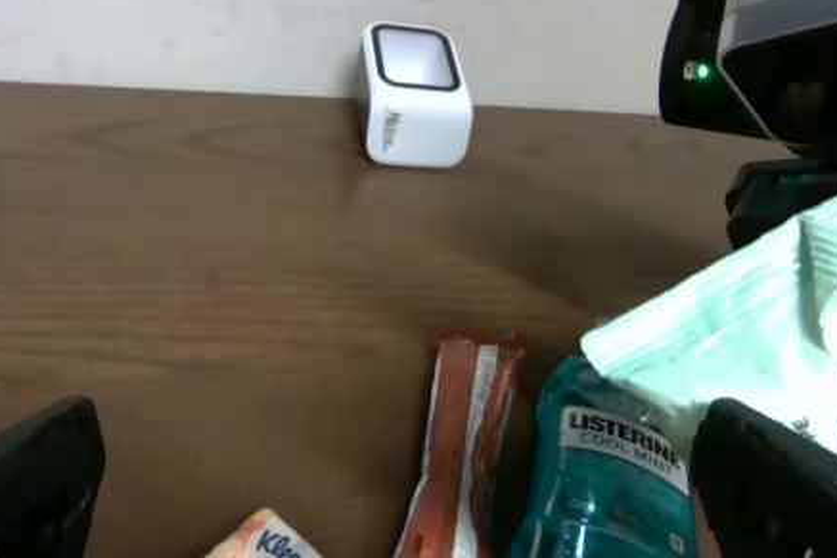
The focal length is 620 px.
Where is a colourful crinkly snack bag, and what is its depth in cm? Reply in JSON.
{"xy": [475, 363], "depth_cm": 31.5}
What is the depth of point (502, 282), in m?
0.422
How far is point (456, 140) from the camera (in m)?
0.524
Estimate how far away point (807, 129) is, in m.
0.145
